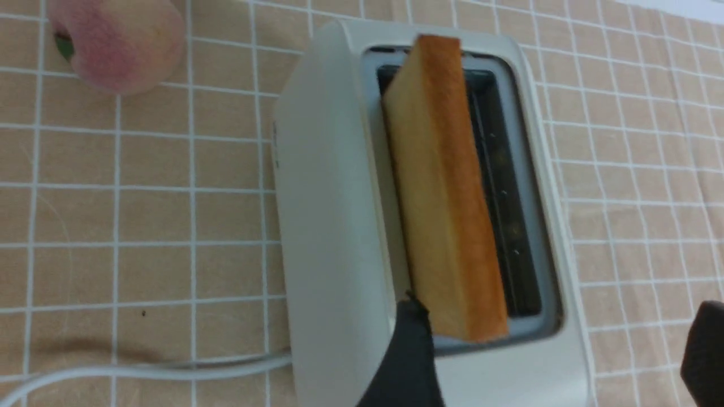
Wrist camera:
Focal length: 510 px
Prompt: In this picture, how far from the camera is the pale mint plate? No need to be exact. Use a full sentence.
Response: I don't see the pale mint plate anywhere in the frame.

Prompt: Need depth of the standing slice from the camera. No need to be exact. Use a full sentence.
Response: From where the picture was taken, the standing slice is about 20 cm away.

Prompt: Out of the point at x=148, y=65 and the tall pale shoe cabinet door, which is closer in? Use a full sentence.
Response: I can't see the tall pale shoe cabinet door here.

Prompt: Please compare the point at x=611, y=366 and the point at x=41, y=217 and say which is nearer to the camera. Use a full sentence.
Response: In the comparison between the point at x=611, y=366 and the point at x=41, y=217, the closer to the camera is the point at x=41, y=217.

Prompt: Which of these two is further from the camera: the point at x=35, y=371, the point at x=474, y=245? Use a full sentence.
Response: Measured from the camera, the farther of the point at x=35, y=371 and the point at x=474, y=245 is the point at x=35, y=371.

